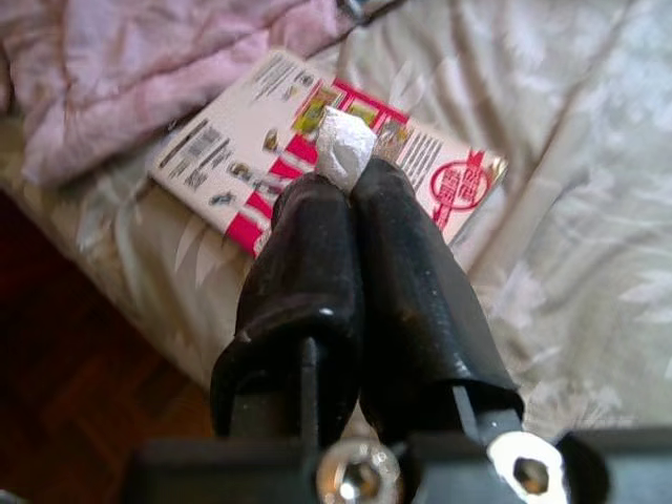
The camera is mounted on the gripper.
The small white crumpled wad at (344, 144) sits 7.6 cm from the camera.
The surface at (335, 167) sits 7.7 cm from the camera.
The surface at (123, 272) sits 31.8 cm from the camera.
The surface at (334, 18) sits 36.2 cm from the camera.
The surface at (565, 419) sits 22.7 cm from the camera.
